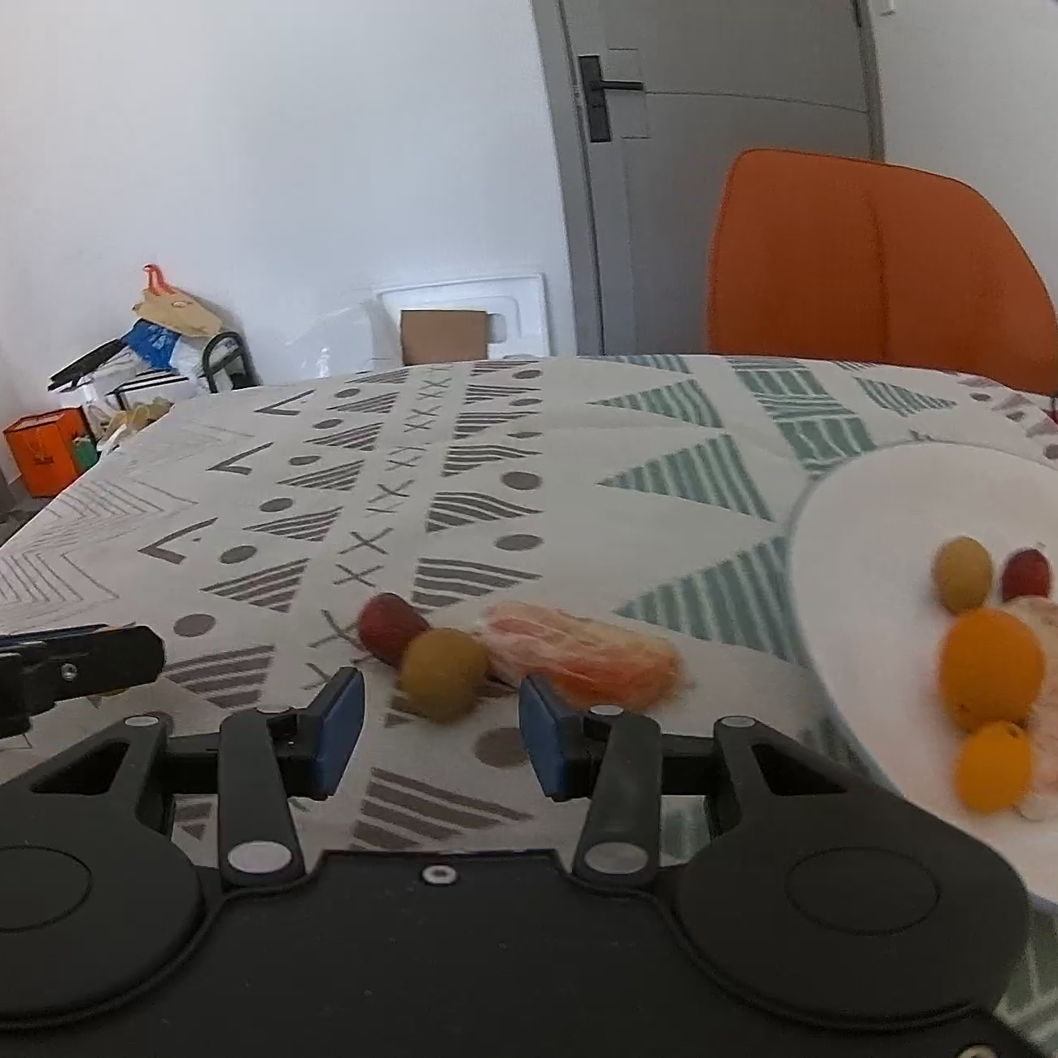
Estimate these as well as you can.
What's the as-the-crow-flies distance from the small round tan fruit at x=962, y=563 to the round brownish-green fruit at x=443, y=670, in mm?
182
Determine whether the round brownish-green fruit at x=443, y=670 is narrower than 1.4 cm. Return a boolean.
false
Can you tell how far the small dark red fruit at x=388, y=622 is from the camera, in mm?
192
